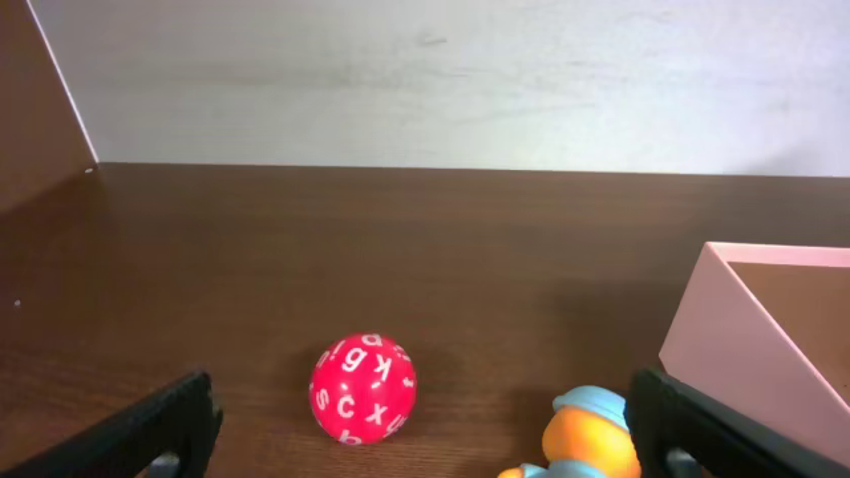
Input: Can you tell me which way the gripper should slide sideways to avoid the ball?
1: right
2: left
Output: 1
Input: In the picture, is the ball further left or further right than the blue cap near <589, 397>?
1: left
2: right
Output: 1
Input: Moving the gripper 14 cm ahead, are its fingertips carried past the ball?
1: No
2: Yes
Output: 2
